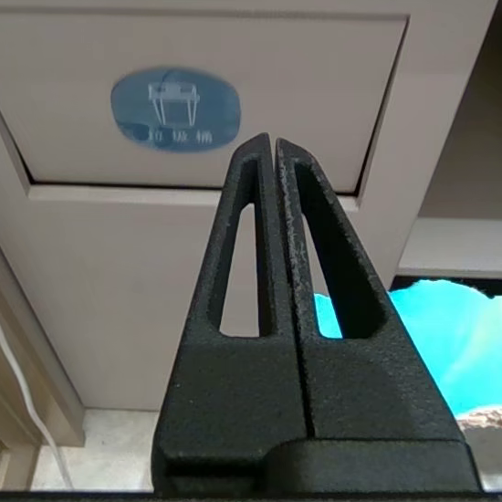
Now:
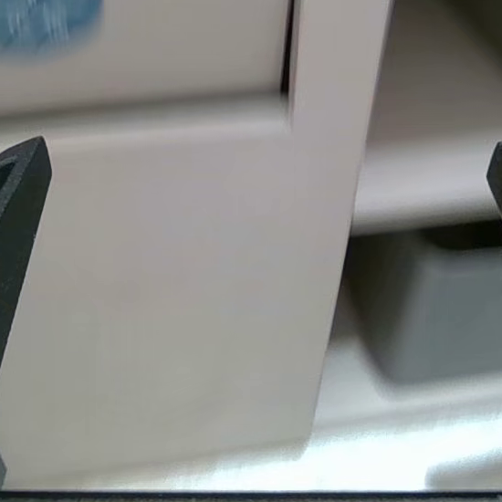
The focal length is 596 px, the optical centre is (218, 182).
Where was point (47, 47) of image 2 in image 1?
[195, 148]
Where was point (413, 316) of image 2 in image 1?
hidden
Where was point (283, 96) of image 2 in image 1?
[354, 197]
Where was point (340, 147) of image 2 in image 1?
[391, 232]
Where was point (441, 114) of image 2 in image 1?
[487, 195]
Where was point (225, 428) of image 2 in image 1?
hidden
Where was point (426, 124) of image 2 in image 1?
[472, 203]
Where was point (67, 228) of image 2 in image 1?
[185, 254]
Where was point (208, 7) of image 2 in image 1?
[309, 139]
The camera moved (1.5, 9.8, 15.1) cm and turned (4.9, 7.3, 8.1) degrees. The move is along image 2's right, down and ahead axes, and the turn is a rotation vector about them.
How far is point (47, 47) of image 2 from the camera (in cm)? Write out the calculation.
Match in image 1: (195, 148)
Lens distortion: small
Without the rotation = (195, 148) rotated by (-4.9, -7.3, -8.1) degrees = (117, 208)
Parallax in y = 208 − 47 = 161 px
Pixels from centre = 208 − 182 = 26 px
Depth = (focal length × move down − pixels from centre × move ahead) ÷ parallax = (596 × 9.8 − 26 × 15.1) ÷ 161 = (5840.8 − 392.6) ÷ 161 = 5448.2 ÷ 161 = 33.8 cm
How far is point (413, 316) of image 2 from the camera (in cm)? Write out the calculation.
Match in image 1: hidden, so can't triangulate
Depth ≈ 64.5 cm
